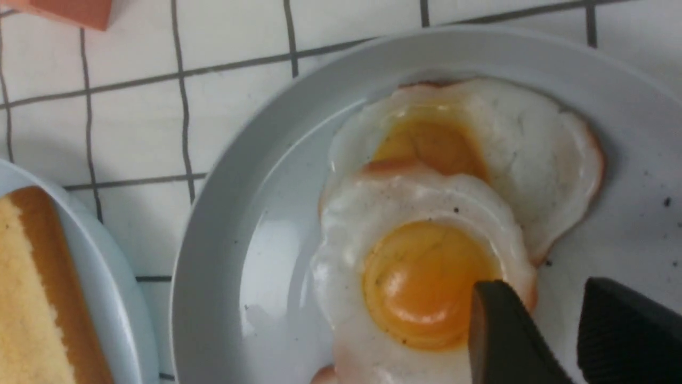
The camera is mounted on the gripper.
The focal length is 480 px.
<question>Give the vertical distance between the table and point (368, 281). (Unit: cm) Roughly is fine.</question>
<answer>Approximately 2 centimeters.</answer>
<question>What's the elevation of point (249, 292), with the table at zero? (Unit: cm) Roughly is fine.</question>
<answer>Approximately 0 centimeters.</answer>
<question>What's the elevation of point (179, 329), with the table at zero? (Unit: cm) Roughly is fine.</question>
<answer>Approximately 2 centimeters.</answer>
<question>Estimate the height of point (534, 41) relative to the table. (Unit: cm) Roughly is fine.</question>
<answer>Approximately 2 centimeters.</answer>
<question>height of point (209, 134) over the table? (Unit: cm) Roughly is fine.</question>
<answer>Approximately 0 centimeters.</answer>
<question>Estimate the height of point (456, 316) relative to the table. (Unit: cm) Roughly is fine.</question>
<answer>Approximately 2 centimeters.</answer>
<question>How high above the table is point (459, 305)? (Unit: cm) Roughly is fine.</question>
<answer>Approximately 2 centimeters.</answer>
